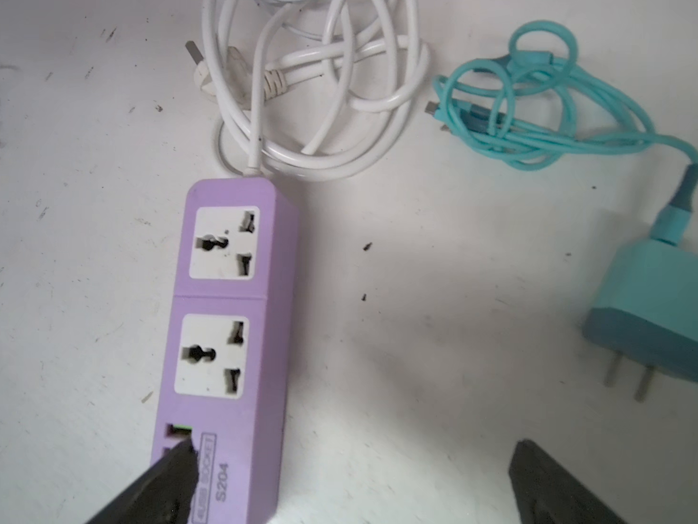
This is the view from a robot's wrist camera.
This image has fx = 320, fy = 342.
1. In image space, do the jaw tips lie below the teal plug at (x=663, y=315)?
Yes.
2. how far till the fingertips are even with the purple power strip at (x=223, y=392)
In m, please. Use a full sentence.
Only counting the approach direction, the purple power strip at (x=223, y=392) is forward of the fingertip plane by 0.043 metres.
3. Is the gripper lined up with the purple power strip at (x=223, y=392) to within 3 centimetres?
No.
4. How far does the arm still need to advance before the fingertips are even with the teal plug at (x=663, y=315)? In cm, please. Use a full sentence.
The fingertips would come level with the teal plug at (x=663, y=315) after a forward move of 4.8 centimetres.
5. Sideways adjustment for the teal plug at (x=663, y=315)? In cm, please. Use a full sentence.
The left-right offset of the teal plug at (x=663, y=315) with respect to the end effector is 12.5 centimetres to the right.
